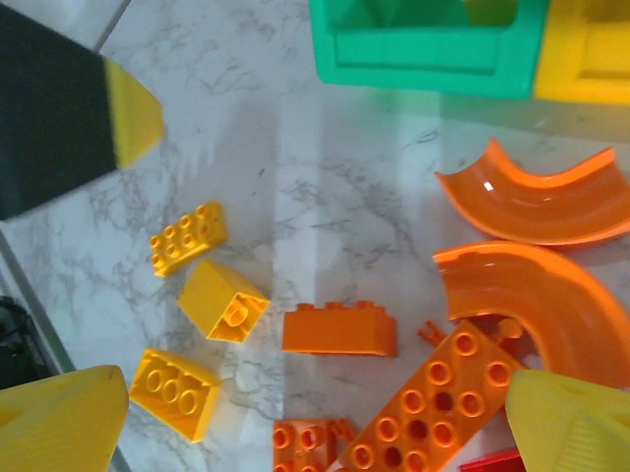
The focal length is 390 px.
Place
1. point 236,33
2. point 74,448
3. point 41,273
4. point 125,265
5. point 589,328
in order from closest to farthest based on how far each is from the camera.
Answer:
point 74,448 → point 589,328 → point 125,265 → point 236,33 → point 41,273

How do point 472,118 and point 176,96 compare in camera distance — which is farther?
point 176,96

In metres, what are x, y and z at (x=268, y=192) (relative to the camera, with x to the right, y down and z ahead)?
(-0.032, -0.032, 0.266)

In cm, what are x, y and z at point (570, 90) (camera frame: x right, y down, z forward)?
(10.3, -6.0, 15.5)

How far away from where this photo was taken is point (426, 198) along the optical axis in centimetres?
20.8

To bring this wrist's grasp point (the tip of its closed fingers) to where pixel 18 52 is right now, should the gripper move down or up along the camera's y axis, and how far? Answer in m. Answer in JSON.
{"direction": "up", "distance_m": 0.086}

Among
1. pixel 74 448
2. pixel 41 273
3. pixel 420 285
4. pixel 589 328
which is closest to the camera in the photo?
pixel 74 448

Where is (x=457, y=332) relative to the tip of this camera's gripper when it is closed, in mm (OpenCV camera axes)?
(59, 3, 67)

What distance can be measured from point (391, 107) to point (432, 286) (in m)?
0.115

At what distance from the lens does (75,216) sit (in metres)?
0.383

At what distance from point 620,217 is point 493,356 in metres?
0.073

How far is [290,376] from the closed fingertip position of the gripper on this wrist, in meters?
0.129

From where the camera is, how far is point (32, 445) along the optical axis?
65mm

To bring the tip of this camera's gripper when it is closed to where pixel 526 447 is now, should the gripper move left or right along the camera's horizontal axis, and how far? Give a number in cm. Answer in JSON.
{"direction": "right", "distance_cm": 4.7}

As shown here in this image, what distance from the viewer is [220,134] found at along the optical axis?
0.312 metres

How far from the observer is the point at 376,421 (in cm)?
16.6

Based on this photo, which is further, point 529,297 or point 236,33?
point 236,33

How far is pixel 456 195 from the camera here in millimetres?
183

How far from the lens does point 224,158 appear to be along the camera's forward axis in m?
0.299

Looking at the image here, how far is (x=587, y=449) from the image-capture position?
0.222 ft

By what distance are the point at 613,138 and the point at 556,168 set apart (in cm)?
2.5

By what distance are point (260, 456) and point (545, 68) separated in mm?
231

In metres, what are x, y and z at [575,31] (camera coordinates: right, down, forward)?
(0.101, -0.080, 0.148)

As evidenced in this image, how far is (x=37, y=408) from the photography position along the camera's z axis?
0.227 ft

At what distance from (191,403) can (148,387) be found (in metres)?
0.036

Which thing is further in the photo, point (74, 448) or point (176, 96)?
point (176, 96)
